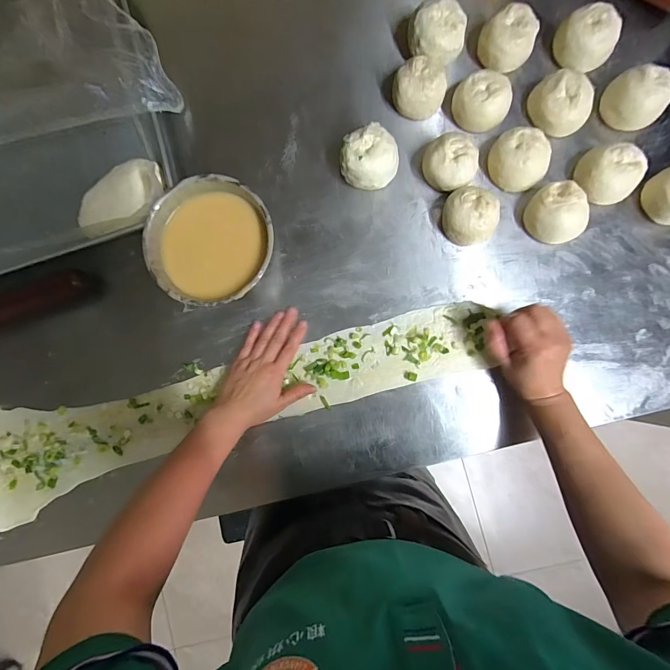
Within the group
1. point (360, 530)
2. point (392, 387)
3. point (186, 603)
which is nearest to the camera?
point (360, 530)

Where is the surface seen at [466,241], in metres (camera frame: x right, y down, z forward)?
(0.177, -0.125, 0.500)

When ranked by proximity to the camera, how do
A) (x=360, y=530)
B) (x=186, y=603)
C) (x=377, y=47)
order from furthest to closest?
(x=186, y=603)
(x=377, y=47)
(x=360, y=530)

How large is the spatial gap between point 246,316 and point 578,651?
470mm

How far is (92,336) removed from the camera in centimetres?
55.8

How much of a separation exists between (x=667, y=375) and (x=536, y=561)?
102.1 centimetres

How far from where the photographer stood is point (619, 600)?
344mm

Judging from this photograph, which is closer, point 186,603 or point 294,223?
point 294,223

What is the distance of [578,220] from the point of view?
498 millimetres

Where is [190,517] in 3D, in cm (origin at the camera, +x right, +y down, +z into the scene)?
(-15.0, 18.9, 35.9)

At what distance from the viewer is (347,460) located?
50.1 cm

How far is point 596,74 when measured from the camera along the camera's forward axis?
54.1 cm

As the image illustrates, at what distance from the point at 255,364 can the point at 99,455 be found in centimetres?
27.6

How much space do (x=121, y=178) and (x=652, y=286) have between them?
76.2cm

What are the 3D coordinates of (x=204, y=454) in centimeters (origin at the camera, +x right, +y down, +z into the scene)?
(-14.6, 13.3, 38.8)

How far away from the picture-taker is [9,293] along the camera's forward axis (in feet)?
1.725

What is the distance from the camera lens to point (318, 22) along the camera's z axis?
23.28 inches

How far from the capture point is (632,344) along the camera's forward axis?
0.497m

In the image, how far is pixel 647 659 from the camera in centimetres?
20.8

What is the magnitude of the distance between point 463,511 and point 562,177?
3.863 feet

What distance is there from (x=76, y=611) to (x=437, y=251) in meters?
0.555
